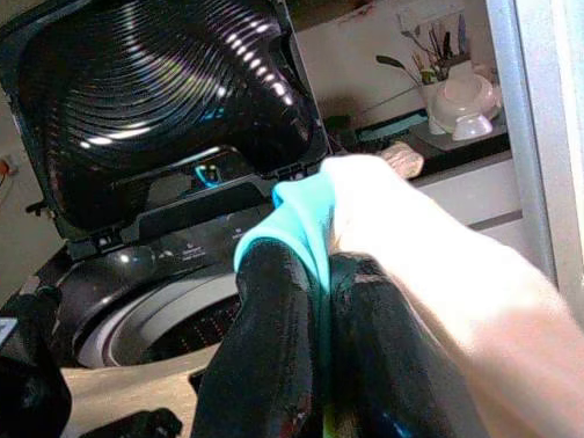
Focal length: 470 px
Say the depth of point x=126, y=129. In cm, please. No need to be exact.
Maybe 73 centimetres.

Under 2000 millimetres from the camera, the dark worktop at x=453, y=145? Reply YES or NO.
YES

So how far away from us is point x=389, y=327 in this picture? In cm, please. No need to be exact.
I'd say 7 centimetres.

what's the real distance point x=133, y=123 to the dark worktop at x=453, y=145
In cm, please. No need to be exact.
My estimate is 62 centimetres.

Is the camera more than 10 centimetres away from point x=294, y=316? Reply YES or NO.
NO

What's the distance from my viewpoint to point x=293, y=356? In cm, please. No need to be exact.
Point x=293, y=356 sits about 6 centimetres away.

